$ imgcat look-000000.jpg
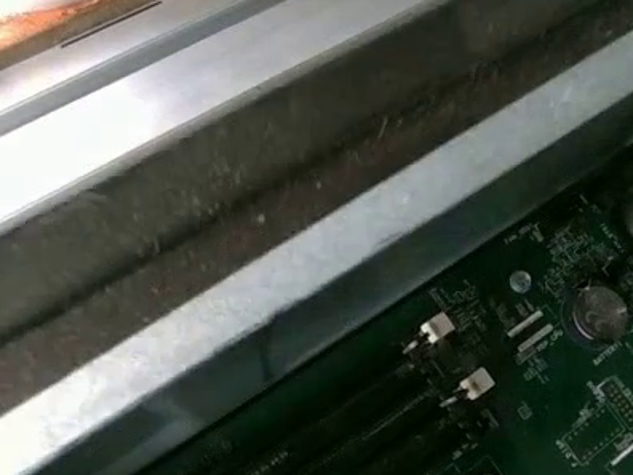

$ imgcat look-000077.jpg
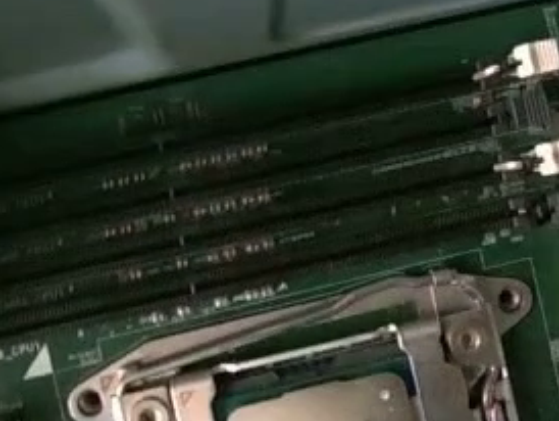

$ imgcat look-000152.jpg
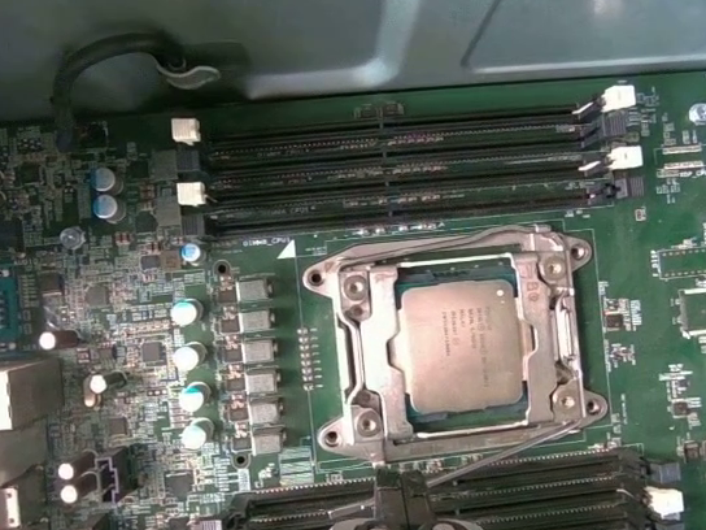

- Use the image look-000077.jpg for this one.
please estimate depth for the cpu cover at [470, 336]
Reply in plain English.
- The camera is 0.173 m from the cpu cover at [470, 336].
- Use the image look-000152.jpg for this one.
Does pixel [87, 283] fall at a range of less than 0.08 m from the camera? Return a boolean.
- False
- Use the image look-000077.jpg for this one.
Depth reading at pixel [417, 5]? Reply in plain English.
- About 0.163 m from the camera.
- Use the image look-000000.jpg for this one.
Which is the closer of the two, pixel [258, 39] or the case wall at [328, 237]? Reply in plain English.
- The case wall at [328, 237] is nearer.
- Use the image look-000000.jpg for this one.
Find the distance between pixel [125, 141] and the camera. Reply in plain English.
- Roughly 0.248 m.
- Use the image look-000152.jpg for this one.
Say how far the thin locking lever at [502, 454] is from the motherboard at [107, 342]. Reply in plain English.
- Approximately 0.143 m.
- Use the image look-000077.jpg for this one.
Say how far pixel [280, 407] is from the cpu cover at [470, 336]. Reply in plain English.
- About 0.043 m apart.
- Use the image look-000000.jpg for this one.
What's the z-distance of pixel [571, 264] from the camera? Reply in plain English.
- Roughly 0.219 m from the viewpoint.
